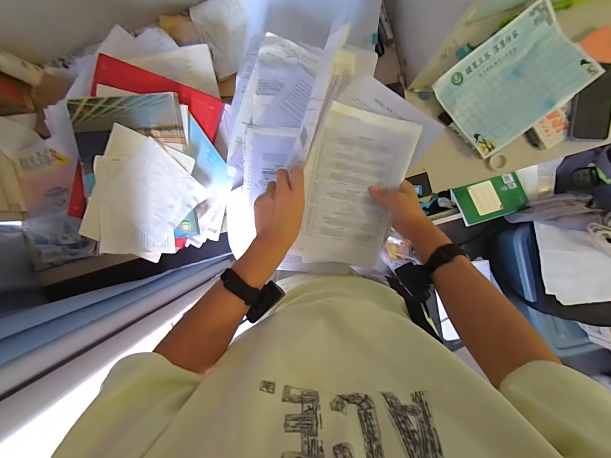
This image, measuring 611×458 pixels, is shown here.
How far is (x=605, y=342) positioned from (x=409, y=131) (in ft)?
3.81

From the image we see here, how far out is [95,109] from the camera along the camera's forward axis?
0.59 meters

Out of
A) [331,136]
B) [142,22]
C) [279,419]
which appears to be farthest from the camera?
[142,22]

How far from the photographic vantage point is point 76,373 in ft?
1.61

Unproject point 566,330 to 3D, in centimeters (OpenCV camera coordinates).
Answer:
(99.8, 38.8, 110.2)

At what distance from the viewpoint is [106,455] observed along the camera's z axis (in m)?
0.24

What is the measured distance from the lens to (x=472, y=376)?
0.29 m

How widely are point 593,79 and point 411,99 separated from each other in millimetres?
360

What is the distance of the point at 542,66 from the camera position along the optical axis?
0.62m

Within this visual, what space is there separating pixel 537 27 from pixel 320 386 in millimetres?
820

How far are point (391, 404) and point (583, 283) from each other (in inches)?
42.50

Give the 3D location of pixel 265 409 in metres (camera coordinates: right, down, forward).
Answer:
(-0.036, 0.163, 0.260)

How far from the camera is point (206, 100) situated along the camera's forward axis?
616 mm

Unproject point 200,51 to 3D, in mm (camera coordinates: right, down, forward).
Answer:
(-223, -377, 615)

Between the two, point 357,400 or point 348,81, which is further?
point 348,81

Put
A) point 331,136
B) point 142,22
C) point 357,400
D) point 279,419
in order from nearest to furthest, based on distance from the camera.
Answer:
point 279,419
point 357,400
point 331,136
point 142,22

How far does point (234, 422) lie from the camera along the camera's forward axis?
0.811ft

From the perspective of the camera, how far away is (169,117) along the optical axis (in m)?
0.59

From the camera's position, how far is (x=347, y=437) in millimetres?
247

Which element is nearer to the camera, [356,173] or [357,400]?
[357,400]

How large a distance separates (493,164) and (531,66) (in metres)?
0.21

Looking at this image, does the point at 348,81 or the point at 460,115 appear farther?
the point at 460,115

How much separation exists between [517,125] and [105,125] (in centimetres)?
86.7
